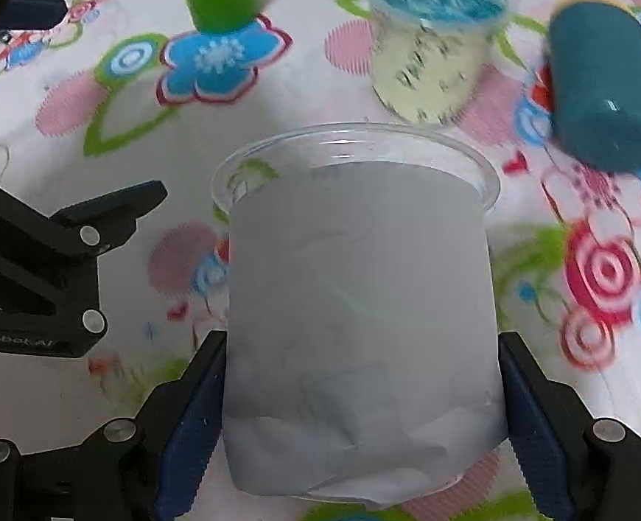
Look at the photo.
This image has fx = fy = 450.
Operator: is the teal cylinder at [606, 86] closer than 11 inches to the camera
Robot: Yep
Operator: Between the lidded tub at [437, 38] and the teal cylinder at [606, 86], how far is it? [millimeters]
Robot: They're about 91 millimeters apart.
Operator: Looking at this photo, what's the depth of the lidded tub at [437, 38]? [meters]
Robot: Looks like 0.175 meters.
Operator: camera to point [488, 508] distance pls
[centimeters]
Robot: Approximately 15.2 centimeters.
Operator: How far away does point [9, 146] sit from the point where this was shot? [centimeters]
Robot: Maybe 25.0 centimeters.
